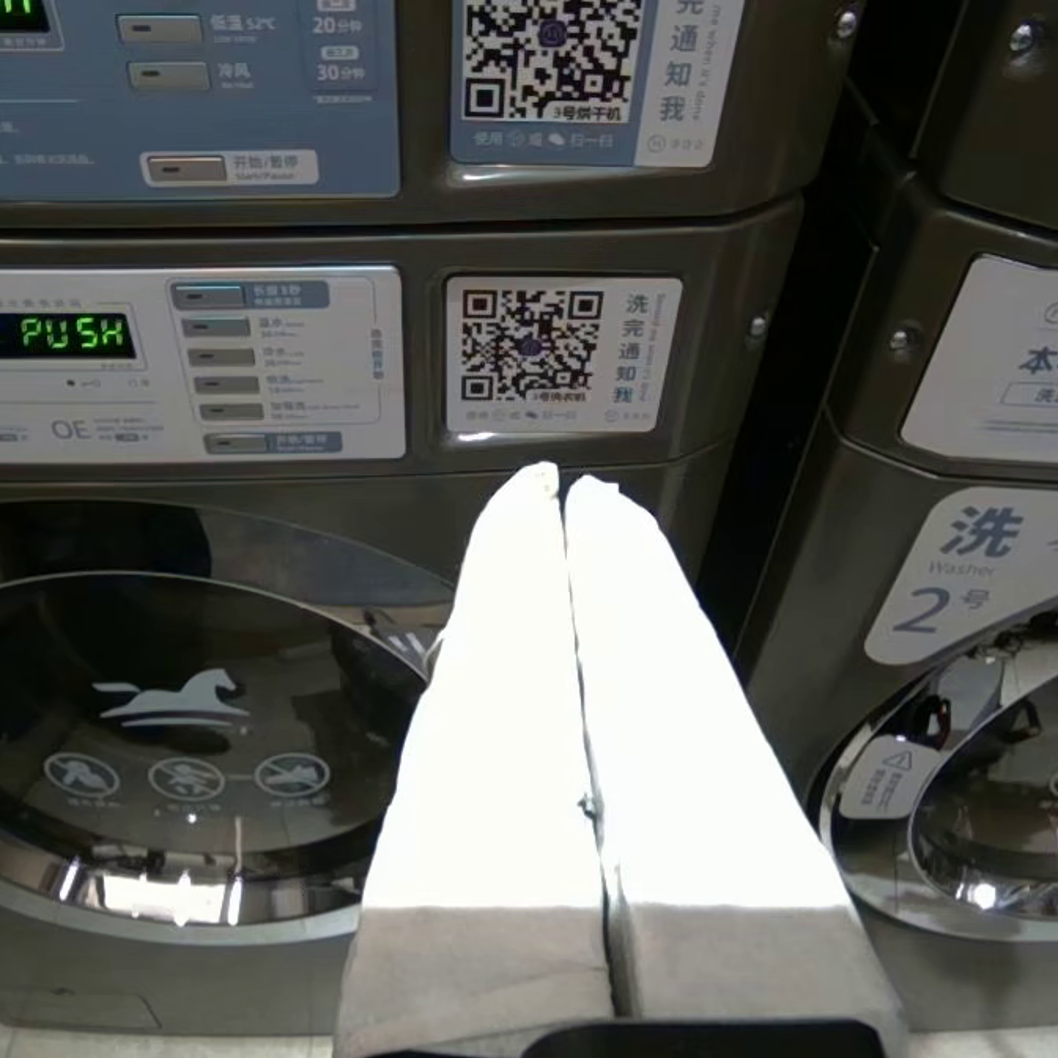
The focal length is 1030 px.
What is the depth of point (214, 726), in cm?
70.3
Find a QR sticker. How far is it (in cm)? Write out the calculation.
Position in the image: (547, 49)
Endpoints: (462, 61), (636, 61)
Apparent size = 636 − 462 = 174 px
Physical size ≈ 6.3 cm
Depth = focal length × physical size / apparent size = 1030 × 6.3 / 174 = 37.3 cm
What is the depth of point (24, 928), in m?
0.922
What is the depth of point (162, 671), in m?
0.661
